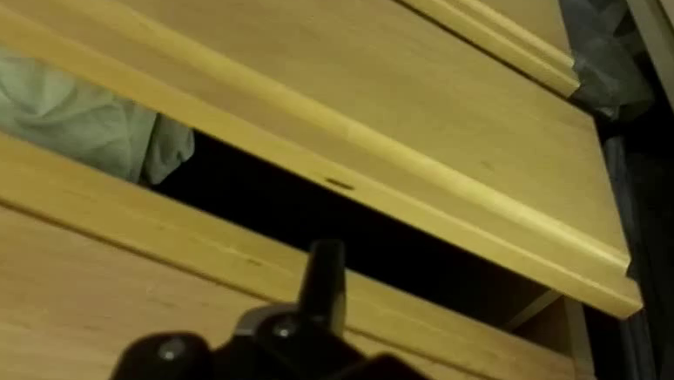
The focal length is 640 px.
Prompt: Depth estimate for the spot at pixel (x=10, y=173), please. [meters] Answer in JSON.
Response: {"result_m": 0.342}

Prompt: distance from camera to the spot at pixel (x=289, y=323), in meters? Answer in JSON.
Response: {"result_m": 0.116}

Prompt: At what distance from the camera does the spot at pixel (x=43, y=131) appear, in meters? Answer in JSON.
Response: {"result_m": 0.380}

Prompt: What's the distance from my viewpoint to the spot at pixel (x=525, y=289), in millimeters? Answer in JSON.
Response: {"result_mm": 444}

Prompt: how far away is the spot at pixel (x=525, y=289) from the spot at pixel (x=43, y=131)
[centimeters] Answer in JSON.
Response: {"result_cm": 32.3}

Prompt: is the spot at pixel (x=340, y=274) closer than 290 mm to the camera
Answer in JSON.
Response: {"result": true}

